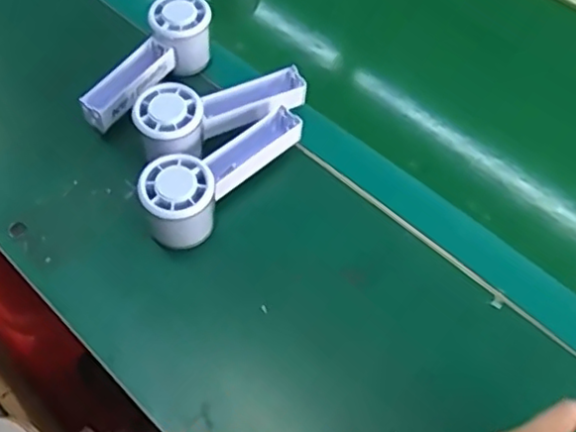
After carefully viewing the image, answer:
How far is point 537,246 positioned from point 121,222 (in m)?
0.342

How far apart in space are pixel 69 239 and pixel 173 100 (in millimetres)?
147

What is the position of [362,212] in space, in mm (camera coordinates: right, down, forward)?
(62, -4, 555)

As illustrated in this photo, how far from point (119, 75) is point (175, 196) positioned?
16.2 cm

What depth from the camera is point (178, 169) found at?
1.606 ft

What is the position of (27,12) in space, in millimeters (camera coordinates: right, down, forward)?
(-413, -324, 952)

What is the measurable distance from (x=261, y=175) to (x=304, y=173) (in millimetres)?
39

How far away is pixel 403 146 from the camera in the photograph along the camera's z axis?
0.586m

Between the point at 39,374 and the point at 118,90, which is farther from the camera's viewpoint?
the point at 39,374

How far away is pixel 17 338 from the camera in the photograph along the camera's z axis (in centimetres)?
84.0

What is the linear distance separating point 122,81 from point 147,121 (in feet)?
0.255

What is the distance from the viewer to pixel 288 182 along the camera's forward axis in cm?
55.6

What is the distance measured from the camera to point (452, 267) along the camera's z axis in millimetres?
529

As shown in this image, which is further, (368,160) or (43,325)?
(43,325)

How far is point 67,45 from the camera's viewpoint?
993mm

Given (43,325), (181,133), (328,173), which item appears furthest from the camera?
(43,325)

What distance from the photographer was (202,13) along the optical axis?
0.584 m

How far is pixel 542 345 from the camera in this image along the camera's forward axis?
49.3 centimetres

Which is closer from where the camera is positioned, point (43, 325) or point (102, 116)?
point (102, 116)

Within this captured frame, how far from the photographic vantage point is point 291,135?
21.44 inches

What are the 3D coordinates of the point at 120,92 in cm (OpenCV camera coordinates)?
(-15.1, -11.1, 55.3)

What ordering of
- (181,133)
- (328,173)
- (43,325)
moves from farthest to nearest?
1. (43,325)
2. (328,173)
3. (181,133)

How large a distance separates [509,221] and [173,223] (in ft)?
0.917
